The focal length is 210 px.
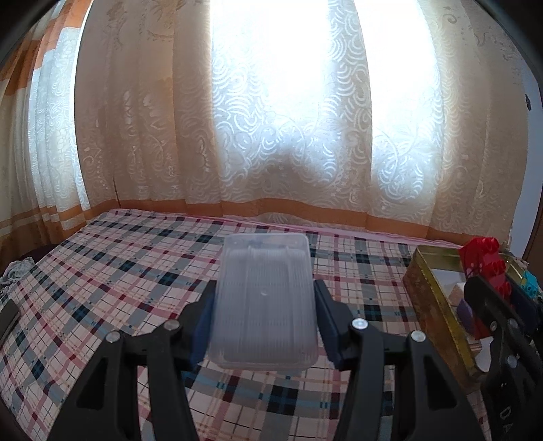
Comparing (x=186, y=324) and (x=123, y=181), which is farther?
(x=123, y=181)

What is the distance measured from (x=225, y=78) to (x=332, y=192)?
0.861ft

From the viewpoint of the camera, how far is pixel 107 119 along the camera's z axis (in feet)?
1.078

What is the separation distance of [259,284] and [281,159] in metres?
0.302

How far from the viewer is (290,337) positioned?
0.088m

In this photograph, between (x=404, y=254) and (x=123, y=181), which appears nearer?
(x=404, y=254)

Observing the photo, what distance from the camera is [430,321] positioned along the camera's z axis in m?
0.150

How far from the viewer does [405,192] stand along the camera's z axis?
0.980 feet

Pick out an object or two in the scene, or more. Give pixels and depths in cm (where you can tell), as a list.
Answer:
- gold tin (438, 299): 14.6 cm
- clear plastic box (265, 299)
- plaid cloth (136, 265): 26.2 cm

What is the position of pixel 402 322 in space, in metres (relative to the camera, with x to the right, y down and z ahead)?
(0.151, 0.100, 0.176)

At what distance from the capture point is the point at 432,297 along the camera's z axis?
0.158 m

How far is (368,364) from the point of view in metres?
0.053

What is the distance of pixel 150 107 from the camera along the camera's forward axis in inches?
12.34

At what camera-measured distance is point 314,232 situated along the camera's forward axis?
1.127 feet

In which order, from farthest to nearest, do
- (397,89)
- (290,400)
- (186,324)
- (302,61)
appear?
1. (302,61)
2. (397,89)
3. (290,400)
4. (186,324)

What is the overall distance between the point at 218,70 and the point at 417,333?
0.379 m

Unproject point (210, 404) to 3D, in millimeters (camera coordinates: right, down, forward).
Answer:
(-42, 131, 113)

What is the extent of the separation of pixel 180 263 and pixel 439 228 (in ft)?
1.570
